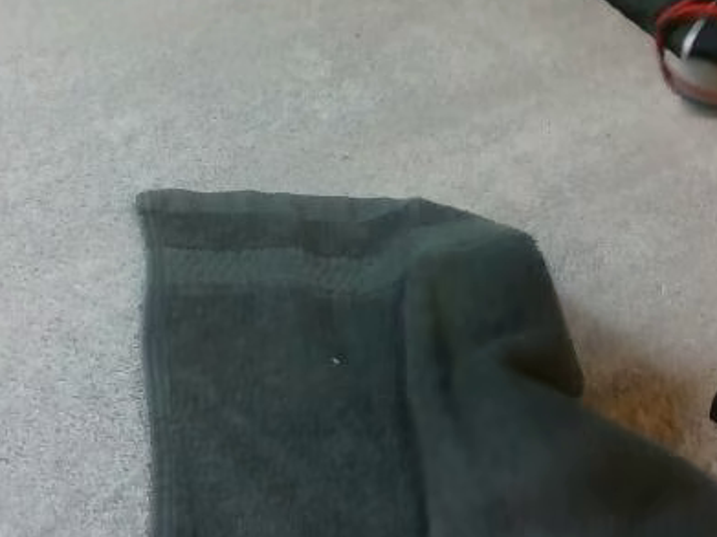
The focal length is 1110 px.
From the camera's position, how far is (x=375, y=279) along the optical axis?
0.517m

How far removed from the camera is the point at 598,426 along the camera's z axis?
484mm

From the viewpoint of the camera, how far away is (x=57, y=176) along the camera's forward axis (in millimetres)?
523

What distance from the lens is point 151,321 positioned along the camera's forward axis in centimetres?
47.8

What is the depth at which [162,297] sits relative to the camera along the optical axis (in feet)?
1.599

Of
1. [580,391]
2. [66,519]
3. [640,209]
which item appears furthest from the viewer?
[640,209]

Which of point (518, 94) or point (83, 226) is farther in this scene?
point (518, 94)

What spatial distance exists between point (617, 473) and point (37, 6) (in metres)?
0.383

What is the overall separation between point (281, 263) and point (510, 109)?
0.185m

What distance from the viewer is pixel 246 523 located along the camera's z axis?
0.423 metres

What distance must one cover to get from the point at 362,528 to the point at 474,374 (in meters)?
0.092

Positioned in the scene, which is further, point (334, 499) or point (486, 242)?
point (486, 242)

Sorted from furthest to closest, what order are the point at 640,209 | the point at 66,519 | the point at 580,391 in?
1. the point at 640,209
2. the point at 580,391
3. the point at 66,519

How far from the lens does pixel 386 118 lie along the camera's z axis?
59.9cm

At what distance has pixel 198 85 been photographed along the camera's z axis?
587mm

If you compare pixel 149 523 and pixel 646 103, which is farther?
pixel 646 103

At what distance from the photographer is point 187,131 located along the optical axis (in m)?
0.562

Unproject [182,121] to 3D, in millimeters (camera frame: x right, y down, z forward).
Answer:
(-88, -73, 566)

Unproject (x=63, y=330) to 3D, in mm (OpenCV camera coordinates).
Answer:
(-120, 25, 467)

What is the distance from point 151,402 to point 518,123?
0.895 ft

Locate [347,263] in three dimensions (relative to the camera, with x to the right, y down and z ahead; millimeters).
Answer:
(-5, -3, 522)

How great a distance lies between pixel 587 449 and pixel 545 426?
0.067ft

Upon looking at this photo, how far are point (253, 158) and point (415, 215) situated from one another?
8.5 cm
